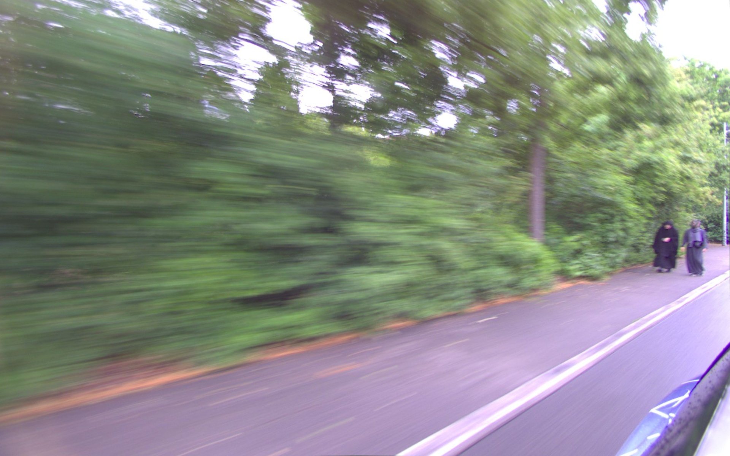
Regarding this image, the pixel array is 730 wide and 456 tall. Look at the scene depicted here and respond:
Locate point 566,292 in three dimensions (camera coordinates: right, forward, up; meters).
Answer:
(4.11, 7.51, -1.32)

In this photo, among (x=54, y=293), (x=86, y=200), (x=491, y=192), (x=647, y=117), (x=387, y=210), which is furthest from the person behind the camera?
(x=647, y=117)

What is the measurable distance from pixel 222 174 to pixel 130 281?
3.83ft

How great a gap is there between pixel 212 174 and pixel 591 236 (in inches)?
366

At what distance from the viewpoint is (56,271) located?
3.15 meters

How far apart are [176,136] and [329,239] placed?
194cm

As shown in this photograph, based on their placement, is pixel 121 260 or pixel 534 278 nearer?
pixel 121 260

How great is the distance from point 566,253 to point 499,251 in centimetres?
370

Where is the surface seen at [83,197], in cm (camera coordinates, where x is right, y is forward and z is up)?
(-207, 281, 19)

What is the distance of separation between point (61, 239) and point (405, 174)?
11.9 ft

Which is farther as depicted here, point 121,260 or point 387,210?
point 387,210

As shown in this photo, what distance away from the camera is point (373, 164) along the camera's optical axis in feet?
15.2

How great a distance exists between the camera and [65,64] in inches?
79.4

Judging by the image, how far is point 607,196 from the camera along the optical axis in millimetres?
9918

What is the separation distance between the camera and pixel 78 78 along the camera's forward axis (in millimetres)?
2195

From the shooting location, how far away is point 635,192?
1006cm

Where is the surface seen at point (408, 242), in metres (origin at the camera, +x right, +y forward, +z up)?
(0.55, 4.36, -0.20)

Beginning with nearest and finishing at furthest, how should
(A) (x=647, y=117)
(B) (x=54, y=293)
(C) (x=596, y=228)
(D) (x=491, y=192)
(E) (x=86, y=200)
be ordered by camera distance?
1. (E) (x=86, y=200)
2. (B) (x=54, y=293)
3. (D) (x=491, y=192)
4. (A) (x=647, y=117)
5. (C) (x=596, y=228)

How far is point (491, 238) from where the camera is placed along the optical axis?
6.34 metres

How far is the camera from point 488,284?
23.5 ft

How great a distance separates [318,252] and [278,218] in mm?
672

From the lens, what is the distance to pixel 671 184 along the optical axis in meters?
11.5
